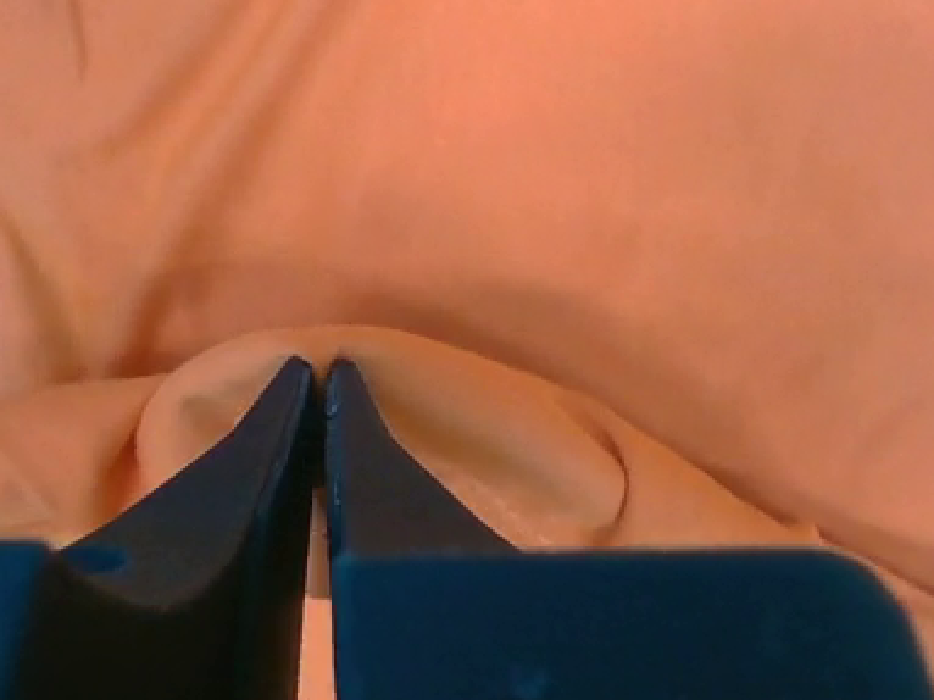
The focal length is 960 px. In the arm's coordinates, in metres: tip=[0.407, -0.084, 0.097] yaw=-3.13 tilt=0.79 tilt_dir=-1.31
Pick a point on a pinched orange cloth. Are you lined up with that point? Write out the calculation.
Pinched orange cloth: pixel (613, 57)
Going straight down, the gripper lands at: (417, 290)
Offset right in the image ≈ 0.044 m
Offset up in the image ≈ 0.053 m
Image right, in the arm's axes = (cos(yaw), sin(yaw)) = (cos(-3.13), sin(-3.13)) = (-1.000, -0.012)
Image up, in the arm's axes = (-sin(yaw), cos(yaw)) = (0.012, -1.000)
Move = offset right · image right + offset up · image up = 0.044 · (-1.000, -0.012) + 0.053 · (0.012, -1.000) = (-0.043, -0.054) m
Target = tip + move = (0.407, -0.084) + (-0.043, -0.054) = (0.364, -0.138) m
Length of the move = √((-0.043)² + (-0.054)²) = 0.069 m
Lined up (within 0.02 m)? 0.069 ≥ 0.02, so no
